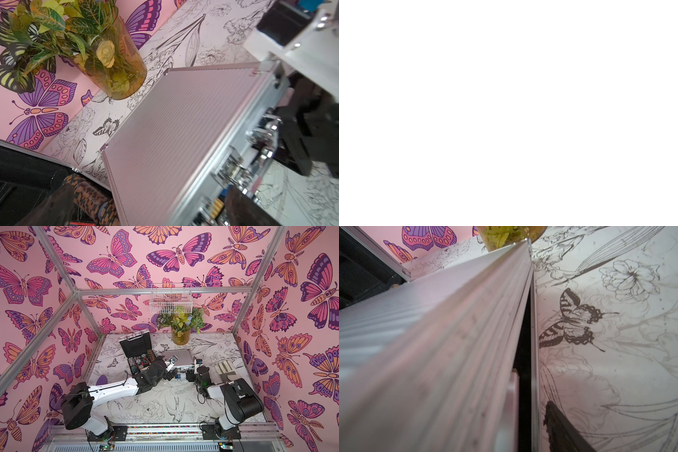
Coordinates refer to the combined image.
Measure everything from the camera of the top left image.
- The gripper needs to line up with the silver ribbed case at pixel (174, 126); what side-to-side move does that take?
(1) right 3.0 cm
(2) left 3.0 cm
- 1
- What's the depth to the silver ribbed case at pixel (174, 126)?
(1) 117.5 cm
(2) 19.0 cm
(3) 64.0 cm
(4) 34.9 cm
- 2
